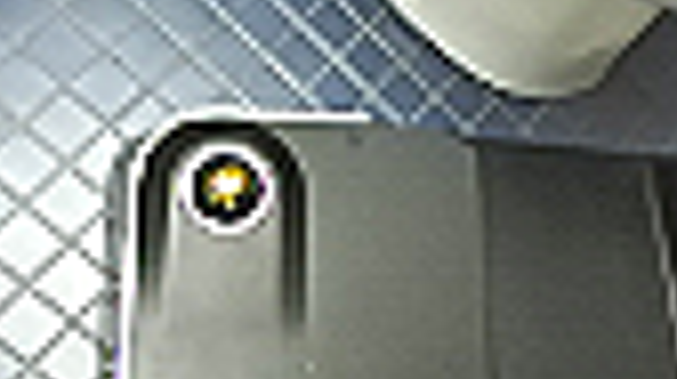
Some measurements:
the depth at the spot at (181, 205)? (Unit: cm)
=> 45.1 centimetres from the camera.
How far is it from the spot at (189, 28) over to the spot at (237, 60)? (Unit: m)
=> Estimated: 0.055 metres.
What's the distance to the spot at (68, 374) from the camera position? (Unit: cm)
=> 68.8 centimetres or so.
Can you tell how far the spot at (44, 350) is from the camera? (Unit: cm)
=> Maybe 68.8 centimetres.
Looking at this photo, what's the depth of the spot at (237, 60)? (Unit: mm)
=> 778 millimetres, roughly.
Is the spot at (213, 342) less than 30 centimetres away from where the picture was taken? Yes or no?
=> No
